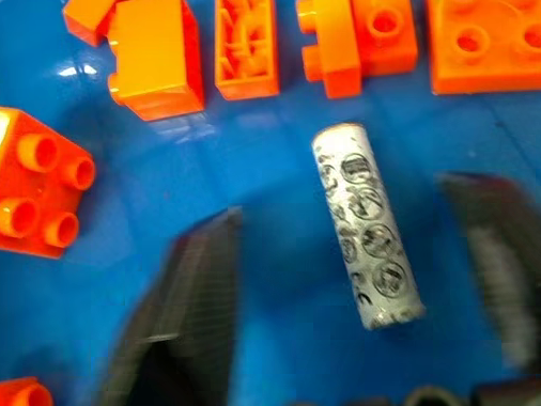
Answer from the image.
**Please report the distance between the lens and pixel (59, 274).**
121 mm

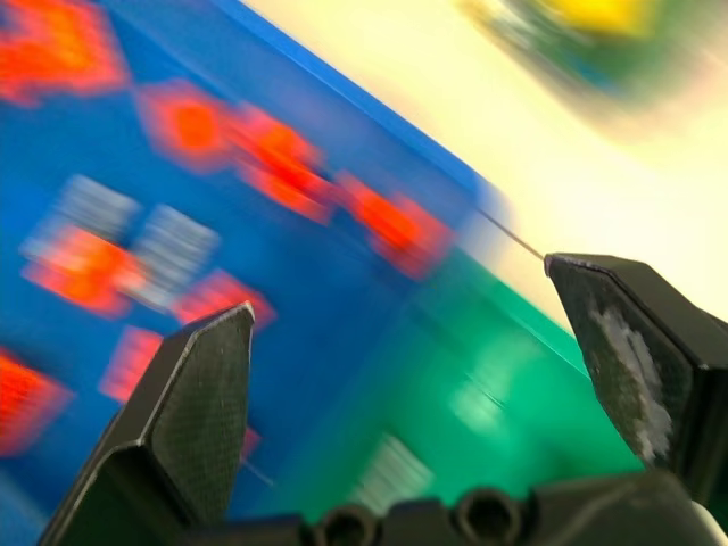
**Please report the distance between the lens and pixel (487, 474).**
220 mm

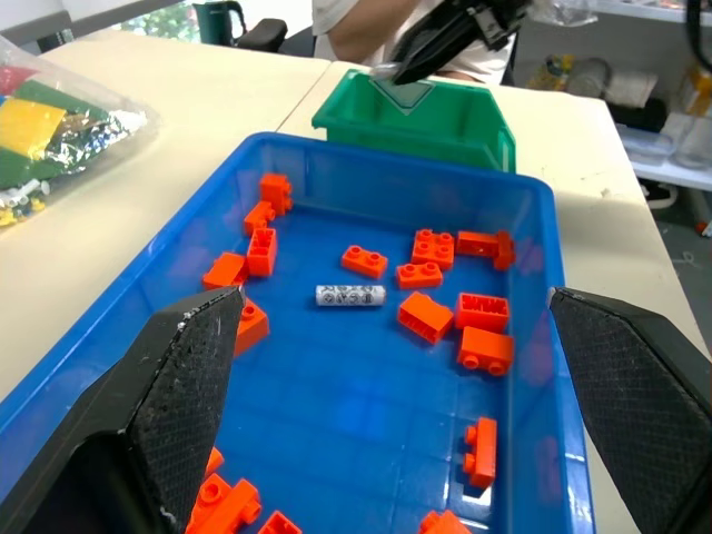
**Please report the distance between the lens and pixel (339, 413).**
243 mm

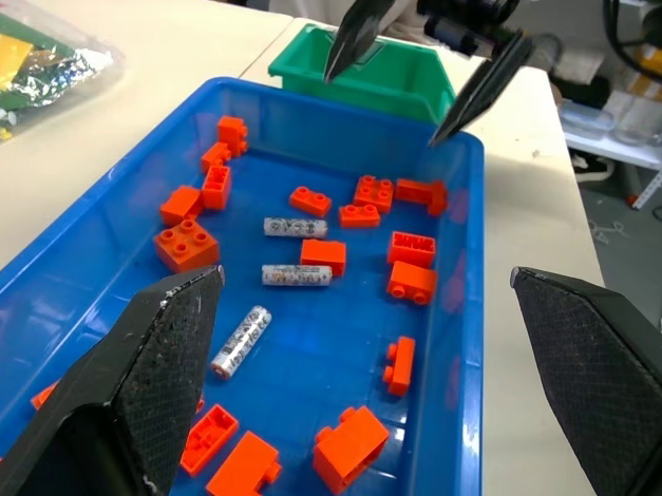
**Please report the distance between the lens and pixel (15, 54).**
388 mm

